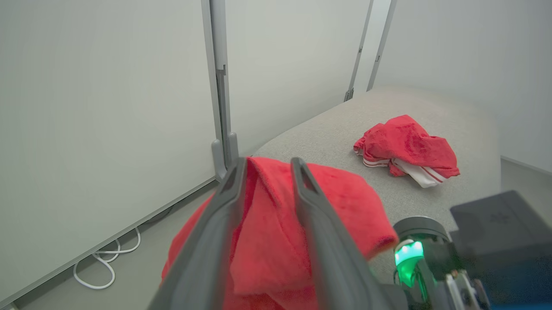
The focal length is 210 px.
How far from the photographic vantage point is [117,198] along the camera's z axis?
0.592m

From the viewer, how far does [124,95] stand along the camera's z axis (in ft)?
1.669

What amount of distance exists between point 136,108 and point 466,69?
1.464 metres

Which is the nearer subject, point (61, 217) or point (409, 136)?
point (409, 136)

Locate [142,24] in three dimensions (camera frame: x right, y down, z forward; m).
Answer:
(-0.317, -0.295, 0.480)

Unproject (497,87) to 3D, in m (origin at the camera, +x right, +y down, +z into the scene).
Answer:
(1.081, -0.306, 0.979)

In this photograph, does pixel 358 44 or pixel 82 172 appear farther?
pixel 358 44

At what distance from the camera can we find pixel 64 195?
1.589ft

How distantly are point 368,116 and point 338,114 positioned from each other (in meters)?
0.100

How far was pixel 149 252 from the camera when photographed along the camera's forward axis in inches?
26.31

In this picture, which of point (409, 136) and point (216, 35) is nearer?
point (409, 136)

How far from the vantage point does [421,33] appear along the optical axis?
112.8 centimetres

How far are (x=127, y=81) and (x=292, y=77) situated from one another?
0.683 m

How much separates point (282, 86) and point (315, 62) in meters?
0.259

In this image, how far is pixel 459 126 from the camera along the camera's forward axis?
0.676m

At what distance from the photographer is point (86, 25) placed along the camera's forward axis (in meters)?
0.404

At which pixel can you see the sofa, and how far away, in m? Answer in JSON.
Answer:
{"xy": [328, 134], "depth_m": 0.611}

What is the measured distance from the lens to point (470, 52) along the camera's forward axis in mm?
1005

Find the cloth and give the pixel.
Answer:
(276,223)
